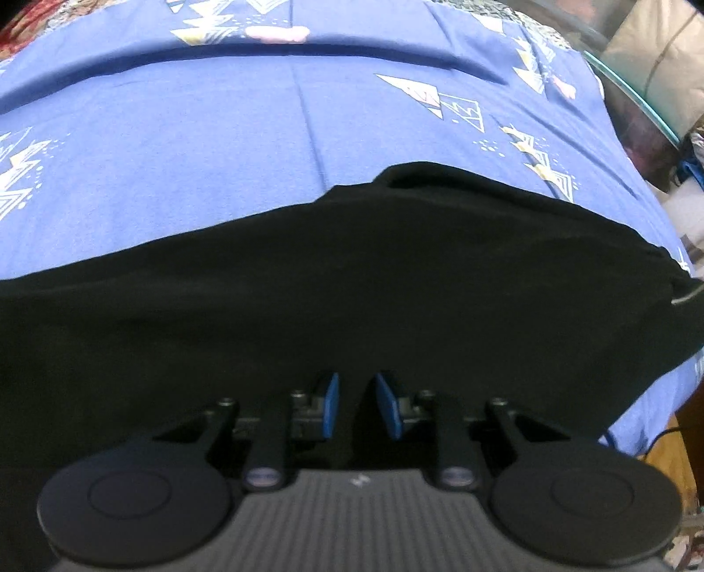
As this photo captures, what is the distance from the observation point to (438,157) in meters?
0.278

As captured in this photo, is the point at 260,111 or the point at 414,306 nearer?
the point at 414,306

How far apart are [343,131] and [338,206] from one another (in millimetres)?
138

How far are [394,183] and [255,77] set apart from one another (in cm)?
25.1

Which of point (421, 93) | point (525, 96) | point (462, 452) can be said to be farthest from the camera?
point (525, 96)

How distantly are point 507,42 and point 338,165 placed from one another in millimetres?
545

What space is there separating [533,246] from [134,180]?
300 millimetres

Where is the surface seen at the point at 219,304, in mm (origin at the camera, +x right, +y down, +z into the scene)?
(-66, 2, 143)

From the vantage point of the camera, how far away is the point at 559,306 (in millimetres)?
183

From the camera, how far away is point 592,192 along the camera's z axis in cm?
33.7

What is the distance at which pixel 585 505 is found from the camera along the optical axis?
0.136 ft

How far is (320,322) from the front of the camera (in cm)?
15.3

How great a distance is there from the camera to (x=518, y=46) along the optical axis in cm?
45.3

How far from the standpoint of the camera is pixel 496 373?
153mm

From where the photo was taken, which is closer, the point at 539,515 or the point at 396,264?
the point at 539,515

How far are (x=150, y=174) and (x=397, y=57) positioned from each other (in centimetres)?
39.9

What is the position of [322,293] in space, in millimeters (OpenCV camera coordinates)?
(-19, -4, 158)

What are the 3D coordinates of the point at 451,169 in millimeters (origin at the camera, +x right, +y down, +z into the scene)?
(66, -96, 219)

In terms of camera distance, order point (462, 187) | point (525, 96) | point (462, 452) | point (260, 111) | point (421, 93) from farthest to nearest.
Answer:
point (525, 96), point (421, 93), point (260, 111), point (462, 187), point (462, 452)

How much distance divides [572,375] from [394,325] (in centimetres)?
11.3

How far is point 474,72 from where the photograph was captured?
0.436 m

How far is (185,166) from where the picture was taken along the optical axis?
214 mm

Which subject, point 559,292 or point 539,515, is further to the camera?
point 559,292
